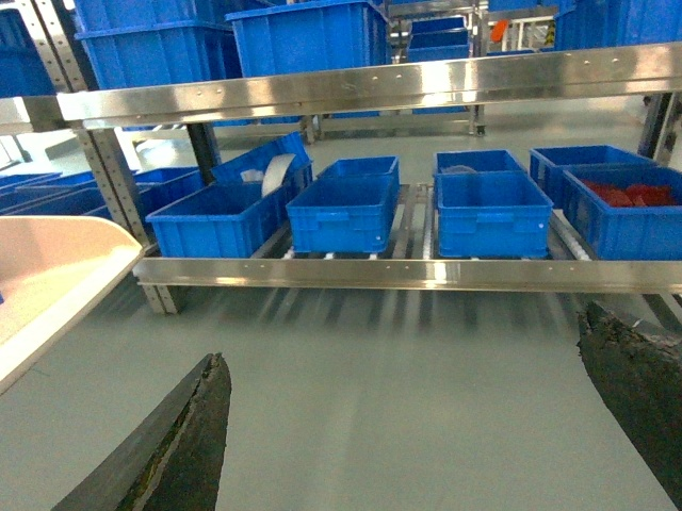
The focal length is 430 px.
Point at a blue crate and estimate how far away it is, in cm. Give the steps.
Pixel: (505, 224)
Opposite edges: (439, 214), (550, 214)
Apparent size = 550 − 439 = 111 px
Actual size ≈ 31.8 cm
Distance from the camera = focal length × actual size ÷ apparent size = 430 × 31.8 ÷ 111 = 123.2 cm
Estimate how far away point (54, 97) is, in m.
1.30
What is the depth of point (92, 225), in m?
0.31
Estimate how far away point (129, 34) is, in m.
1.11
